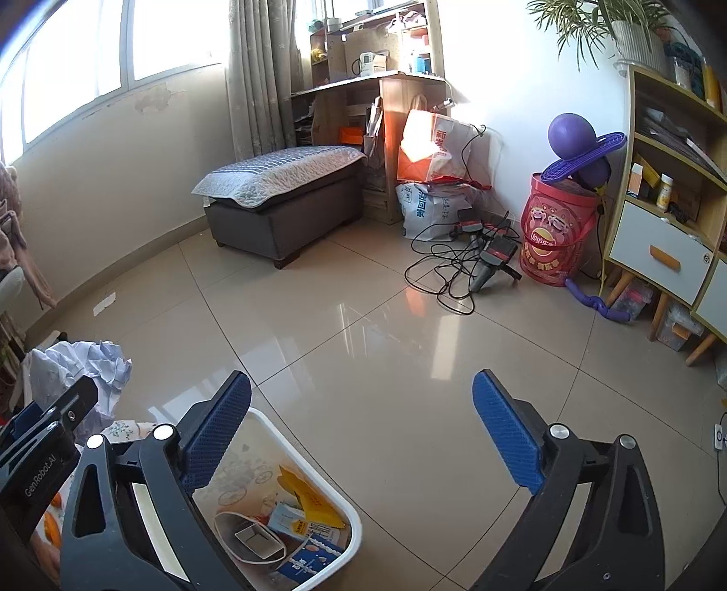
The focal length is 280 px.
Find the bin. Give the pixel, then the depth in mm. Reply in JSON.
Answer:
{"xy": [350, 514], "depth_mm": 195}

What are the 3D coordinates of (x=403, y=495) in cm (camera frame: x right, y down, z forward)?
(7.3, 36.2, 41.6)

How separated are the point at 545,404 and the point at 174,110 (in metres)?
2.08

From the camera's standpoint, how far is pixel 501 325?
722 mm

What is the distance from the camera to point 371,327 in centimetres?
76.4

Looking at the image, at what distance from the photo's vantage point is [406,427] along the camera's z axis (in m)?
0.53

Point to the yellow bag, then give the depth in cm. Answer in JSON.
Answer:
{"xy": [314, 500], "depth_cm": 32.6}

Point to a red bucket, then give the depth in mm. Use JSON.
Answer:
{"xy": [555, 237], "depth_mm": 732}

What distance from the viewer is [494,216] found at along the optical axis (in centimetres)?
99.3

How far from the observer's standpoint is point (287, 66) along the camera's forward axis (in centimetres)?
117.1

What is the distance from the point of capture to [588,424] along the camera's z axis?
0.44 m

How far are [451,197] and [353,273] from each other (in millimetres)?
499

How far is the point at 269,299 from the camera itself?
0.90 m

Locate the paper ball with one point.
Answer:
(87, 364)

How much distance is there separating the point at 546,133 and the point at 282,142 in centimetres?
137.2

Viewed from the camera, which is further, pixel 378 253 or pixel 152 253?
pixel 152 253

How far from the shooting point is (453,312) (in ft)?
2.56

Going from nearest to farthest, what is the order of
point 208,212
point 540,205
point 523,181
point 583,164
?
point 583,164 < point 540,205 < point 523,181 < point 208,212

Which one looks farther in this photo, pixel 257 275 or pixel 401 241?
pixel 401 241

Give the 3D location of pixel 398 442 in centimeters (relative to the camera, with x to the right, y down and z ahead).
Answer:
(7.0, 28.8, 50.5)

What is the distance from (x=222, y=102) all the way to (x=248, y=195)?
3.473 feet
